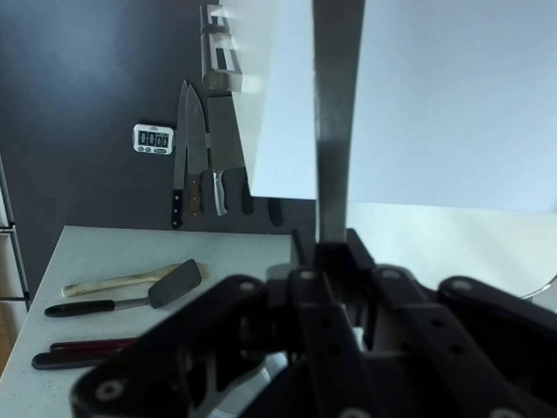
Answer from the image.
Prompt: Tell me the distance between the camera and the point at (202,247). Reply in plain English.
Response: Depth: 103.0 cm.

Prompt: How much distance separates the camera from the point at (205,172)? Reply in plain English.
Response: Roughly 99.3 cm from the viewpoint.

Prompt: Give me the depth of the silver utensil at (336,122). Reply in plain English.
Response: Close to 12.2 cm.

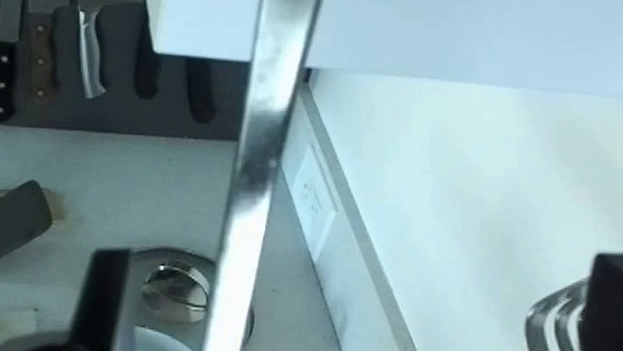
Prompt: Tell me the distance between the camera and the point at (393,285). Reply in plain English.
Response: Depth: 83.1 cm.

Prompt: How much distance separates the camera from the point at (345,326)? Reply in plain English.
Response: Roughly 88.7 cm from the viewpoint.

Prompt: Give me the depth of the point at (141,151). Reply in plain English.
Response: Close to 106.8 cm.

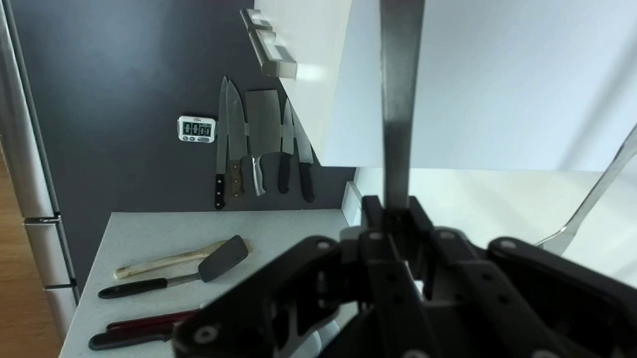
Prompt: Tell me the distance between the camera and the handle at (401,99). Reply in plain English.
Response: Depth: 11.9 cm.

Prompt: How much distance separates the camera from the point at (426,138)? Reply in plain English.
Response: Roughly 29.7 cm from the viewpoint.

Prompt: Give me the depth of the point at (318,225). Reply in plain English.
Response: Close to 105.2 cm.

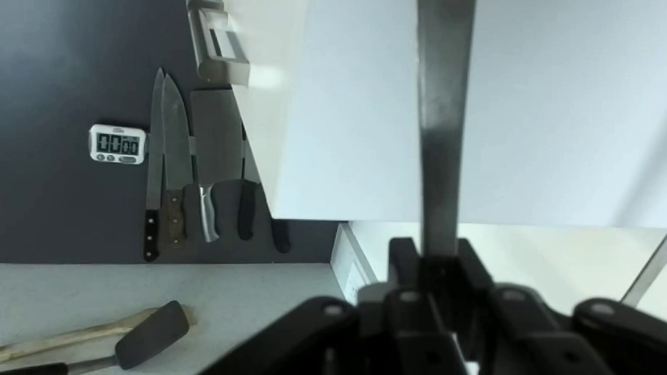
Prompt: Tell me the distance between the camera and the point at (344,8). Reply in plain English.
Response: Depth: 25.2 cm.

Prompt: How much distance separates the camera from the point at (484,86)? Reply in plain English.
Response: Roughly 28.7 cm from the viewpoint.

Prompt: Give me the depth of the flat handle at (441,118). Reply in plain English.
Response: Close to 12.3 cm.

